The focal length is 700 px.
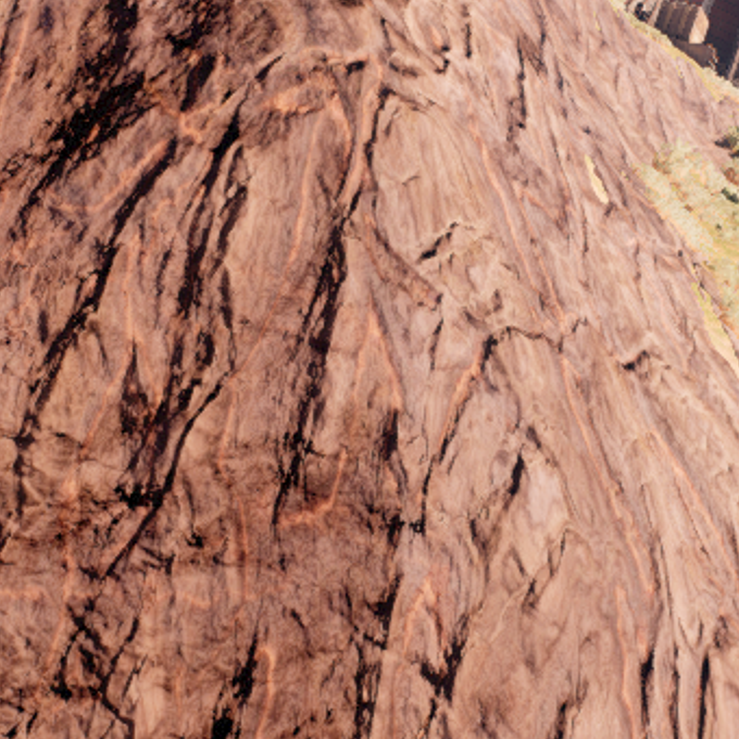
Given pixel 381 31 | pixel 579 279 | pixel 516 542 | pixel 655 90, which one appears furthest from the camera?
pixel 655 90

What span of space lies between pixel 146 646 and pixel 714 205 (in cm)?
618

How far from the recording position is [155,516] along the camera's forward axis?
2308mm

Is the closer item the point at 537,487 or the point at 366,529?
the point at 366,529

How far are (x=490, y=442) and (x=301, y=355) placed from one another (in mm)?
759

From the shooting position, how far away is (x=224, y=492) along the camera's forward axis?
7.61ft

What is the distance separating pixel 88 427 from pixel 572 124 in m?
3.68

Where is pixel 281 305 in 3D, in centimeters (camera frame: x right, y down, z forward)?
(-27, -23, 238)

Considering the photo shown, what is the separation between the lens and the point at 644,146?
6972 millimetres

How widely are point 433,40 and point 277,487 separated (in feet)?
7.19

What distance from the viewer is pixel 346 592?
7.60 feet

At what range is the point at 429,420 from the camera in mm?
2469

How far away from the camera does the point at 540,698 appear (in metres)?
2.44

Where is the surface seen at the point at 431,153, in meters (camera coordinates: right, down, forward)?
(0.27, -0.91, 2.82)

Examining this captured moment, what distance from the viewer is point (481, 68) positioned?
341 centimetres

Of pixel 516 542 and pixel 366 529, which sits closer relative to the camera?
pixel 366 529

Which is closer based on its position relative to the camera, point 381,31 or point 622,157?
point 381,31

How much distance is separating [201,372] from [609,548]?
1651mm

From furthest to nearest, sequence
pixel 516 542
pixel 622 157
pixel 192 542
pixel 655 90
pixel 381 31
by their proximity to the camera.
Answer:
1. pixel 655 90
2. pixel 622 157
3. pixel 381 31
4. pixel 516 542
5. pixel 192 542

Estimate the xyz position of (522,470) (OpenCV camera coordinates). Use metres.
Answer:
(0.58, 0.37, 2.60)

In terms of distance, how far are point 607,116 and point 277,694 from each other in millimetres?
5950

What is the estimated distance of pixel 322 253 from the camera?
7.97 feet

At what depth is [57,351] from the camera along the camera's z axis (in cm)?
233
